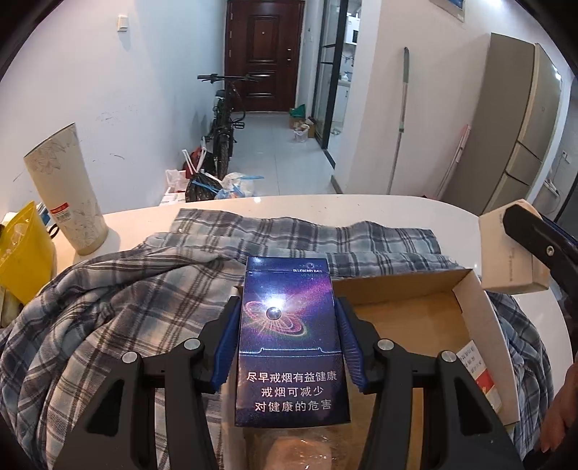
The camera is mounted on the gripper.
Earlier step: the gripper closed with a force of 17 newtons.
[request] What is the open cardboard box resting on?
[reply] It rests on a table covered with a rumpled plaid cloth.
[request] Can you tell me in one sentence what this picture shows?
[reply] A black gripper is holding a dark box with a purple and blue space-like design above an open cardboard box on a table, with a hallway and a bicycle in the background.
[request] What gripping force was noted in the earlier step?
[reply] 17 newtons
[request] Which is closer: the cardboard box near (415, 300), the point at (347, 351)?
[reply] point at (347, 351)
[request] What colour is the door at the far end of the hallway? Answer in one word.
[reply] Brown
